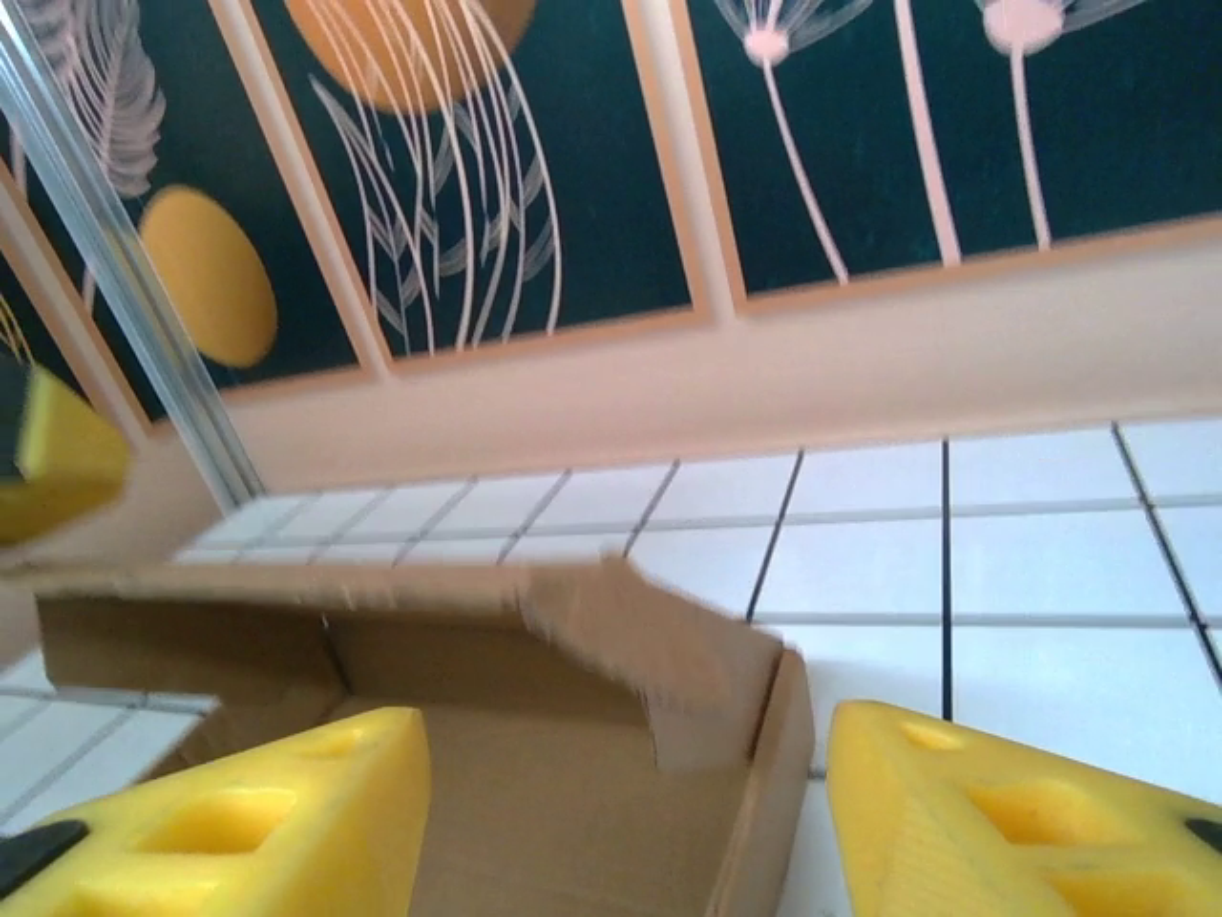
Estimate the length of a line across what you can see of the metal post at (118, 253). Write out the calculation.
Real span ≈ 5.3 cm
Edges: (90, 268), (139, 243)
Span in pixels = √((139 - 90)² + (268 - 243)²) = 55 px
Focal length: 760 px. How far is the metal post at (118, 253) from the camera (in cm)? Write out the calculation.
Distance from the camera = focal length · real span / span in pixels = 760 · 5.3 / 55 = 73.2 cm
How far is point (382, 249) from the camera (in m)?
0.671
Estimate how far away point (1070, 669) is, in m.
0.319
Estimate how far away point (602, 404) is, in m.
0.658
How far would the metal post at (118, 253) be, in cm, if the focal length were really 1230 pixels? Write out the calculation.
Distance from the camera = focal length · real span / span in pixels = 1230 · 5.3 / 55 = 118.5 cm
